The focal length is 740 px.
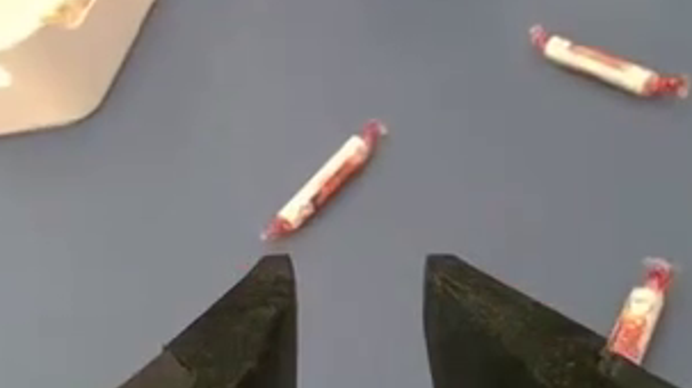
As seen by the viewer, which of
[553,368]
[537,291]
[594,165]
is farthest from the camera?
[594,165]

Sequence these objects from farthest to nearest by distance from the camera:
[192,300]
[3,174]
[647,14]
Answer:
[3,174]
[647,14]
[192,300]

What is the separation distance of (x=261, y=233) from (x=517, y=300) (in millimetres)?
316

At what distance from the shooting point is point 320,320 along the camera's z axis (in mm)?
348

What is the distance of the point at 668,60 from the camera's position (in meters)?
0.385

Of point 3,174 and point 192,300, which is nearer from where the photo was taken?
point 192,300

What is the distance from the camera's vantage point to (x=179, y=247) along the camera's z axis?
1.352 feet

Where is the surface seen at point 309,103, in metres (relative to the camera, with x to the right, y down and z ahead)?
(-0.024, -0.056, 0.459)

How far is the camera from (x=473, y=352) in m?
0.086

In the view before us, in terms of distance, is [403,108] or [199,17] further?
[199,17]

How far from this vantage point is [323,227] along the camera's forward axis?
38.6 cm

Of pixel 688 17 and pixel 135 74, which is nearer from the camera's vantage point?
pixel 688 17

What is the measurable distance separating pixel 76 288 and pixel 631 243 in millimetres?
293

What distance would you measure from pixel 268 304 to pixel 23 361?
0.358 meters

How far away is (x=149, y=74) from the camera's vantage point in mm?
544

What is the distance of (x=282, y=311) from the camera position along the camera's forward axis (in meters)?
0.085

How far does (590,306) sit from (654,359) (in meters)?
0.032

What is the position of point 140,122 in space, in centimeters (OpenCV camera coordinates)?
(-14.4, -5.0, 50.7)

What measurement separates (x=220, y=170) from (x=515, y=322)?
0.376 m

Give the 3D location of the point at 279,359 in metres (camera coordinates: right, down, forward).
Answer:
(-0.007, 0.018, 0.081)

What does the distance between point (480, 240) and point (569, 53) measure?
0.120 metres

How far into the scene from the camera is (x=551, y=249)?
1.097ft

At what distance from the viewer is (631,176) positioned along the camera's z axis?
34.6 cm
